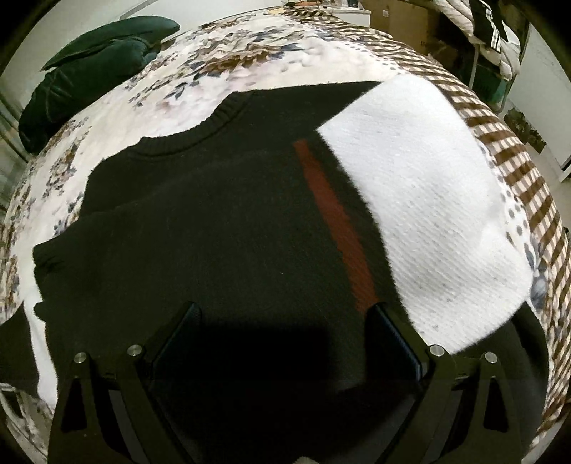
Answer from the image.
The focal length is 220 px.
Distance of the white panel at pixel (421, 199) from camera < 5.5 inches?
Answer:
Yes
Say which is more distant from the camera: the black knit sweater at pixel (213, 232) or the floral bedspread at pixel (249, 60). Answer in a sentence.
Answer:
In this photo, of the black knit sweater at pixel (213, 232) and the floral bedspread at pixel (249, 60), the more distant one is the floral bedspread.
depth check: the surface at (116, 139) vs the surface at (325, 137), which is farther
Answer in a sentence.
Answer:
Out of the surface at (116, 139) and the surface at (325, 137), the one further from the camera is the surface at (116, 139).
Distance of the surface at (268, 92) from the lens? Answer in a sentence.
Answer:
The distance from the camera to the surface at (268, 92) is 7.8 inches.
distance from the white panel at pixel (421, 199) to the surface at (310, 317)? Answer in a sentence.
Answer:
The distance from the white panel at pixel (421, 199) to the surface at (310, 317) is 3.8 inches.
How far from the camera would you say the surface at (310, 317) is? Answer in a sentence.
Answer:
The surface at (310, 317) appears at a camera distance of 4.5 inches.
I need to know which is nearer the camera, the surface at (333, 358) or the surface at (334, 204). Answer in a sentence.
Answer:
For the surface at (333, 358) versus the surface at (334, 204), closer to the camera is the surface at (333, 358).
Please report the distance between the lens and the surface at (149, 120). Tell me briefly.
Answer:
The surface at (149, 120) is at a depth of 11.4 inches.
